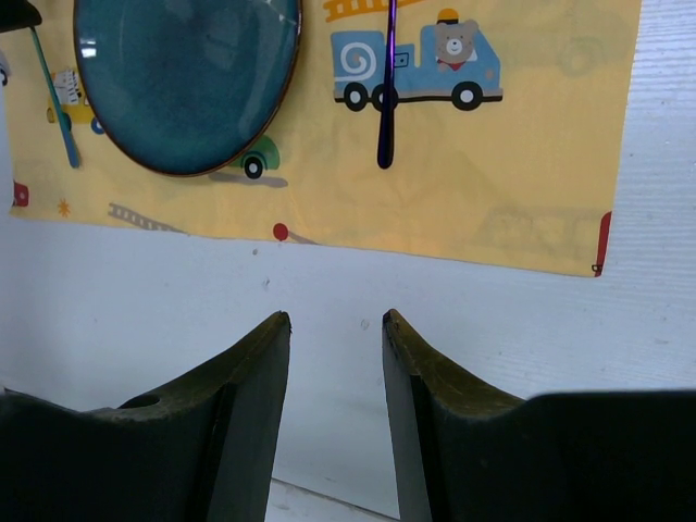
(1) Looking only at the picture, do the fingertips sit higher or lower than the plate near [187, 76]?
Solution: lower
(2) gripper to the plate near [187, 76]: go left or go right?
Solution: left
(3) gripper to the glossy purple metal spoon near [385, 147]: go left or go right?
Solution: right
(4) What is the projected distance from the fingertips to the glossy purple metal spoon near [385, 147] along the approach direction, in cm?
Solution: 16.9 cm
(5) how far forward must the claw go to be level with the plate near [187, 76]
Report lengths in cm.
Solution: 25.2 cm
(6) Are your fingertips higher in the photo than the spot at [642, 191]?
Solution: no
